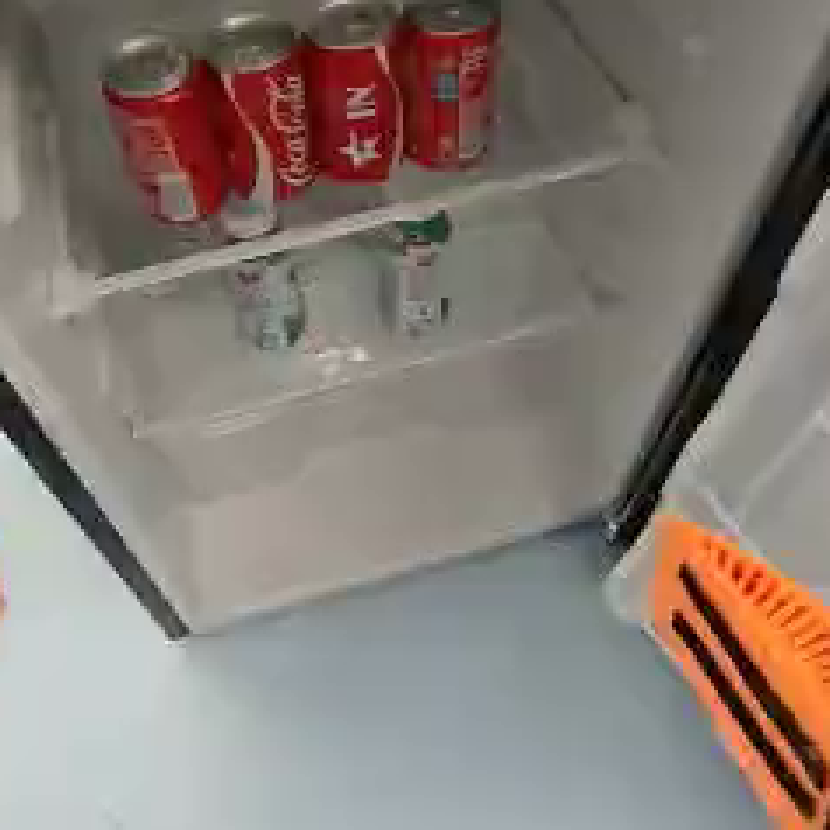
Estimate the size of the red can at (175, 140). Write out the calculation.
Physical size ≈ 10.9 cm
Opposite edges: (143, 32), (198, 217)
Size in the image = sqrt((198 - 143)^2 + (217 - 32)^2) = 193 px
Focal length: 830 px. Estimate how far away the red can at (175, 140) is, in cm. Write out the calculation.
Distance from the camera = focal length * physical size / size in the image = 830 * 10.9 / 193 = 46.9 cm
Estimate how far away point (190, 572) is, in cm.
77.1
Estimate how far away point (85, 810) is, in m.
0.694
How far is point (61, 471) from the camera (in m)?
0.507
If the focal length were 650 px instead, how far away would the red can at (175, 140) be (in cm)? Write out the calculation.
Distance from the camera = focal length * physical size / size in the image = 650 * 10.9 / 193 = 36.7 cm
